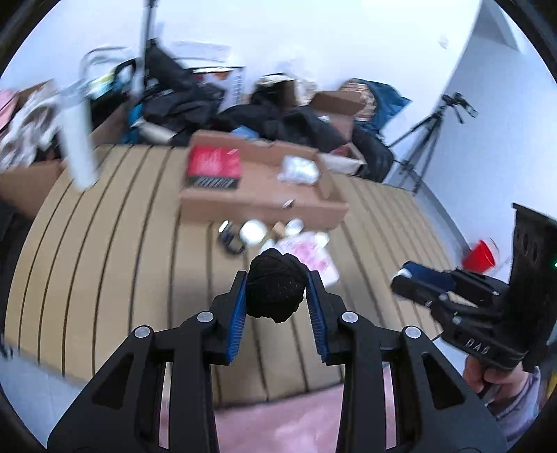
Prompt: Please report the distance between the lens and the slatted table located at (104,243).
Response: 26.6 cm

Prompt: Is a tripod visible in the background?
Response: Yes, a black tripod stands in the background on the right.

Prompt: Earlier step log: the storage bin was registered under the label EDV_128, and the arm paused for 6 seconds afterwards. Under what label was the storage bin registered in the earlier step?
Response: The storage bin was registered under the label EDV_128.

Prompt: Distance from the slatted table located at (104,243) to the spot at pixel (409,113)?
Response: 153.7 cm

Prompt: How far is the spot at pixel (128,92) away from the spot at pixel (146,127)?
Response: 34.2 cm

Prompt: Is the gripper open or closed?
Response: It appears closed.

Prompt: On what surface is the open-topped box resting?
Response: A wooden tabletop with dark stripes.

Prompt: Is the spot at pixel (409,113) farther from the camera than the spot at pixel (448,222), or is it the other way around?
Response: the spot at pixel (448,222)

